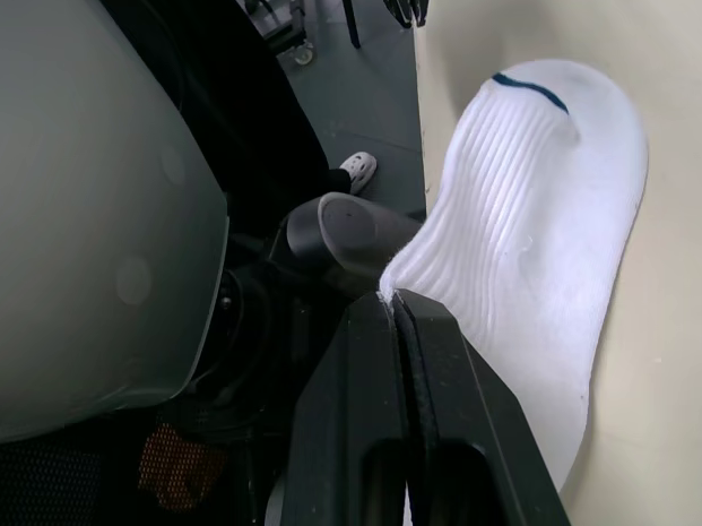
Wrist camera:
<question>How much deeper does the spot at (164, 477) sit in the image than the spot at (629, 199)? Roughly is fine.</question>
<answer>0.28 meters</answer>
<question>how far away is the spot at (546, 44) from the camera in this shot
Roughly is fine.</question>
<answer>0.22 meters</answer>
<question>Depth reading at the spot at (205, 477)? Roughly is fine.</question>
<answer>0.45 meters</answer>
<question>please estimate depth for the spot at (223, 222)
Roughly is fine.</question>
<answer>0.22 meters</answer>
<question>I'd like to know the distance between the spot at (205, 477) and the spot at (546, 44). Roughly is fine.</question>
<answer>0.47 meters</answer>
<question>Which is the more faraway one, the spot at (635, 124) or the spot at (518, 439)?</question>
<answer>the spot at (635, 124)</answer>
